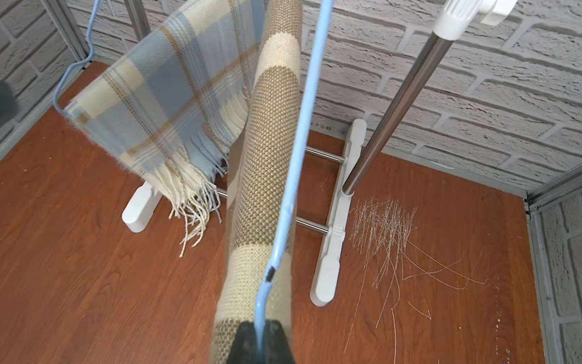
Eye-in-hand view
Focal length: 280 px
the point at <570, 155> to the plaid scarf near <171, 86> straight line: 75cm
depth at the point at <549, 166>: 63cm
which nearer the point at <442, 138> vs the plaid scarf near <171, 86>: the plaid scarf near <171, 86>
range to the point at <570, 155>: 60cm
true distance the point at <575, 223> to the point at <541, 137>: 16cm
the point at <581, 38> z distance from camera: 45cm
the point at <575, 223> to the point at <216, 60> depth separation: 12cm
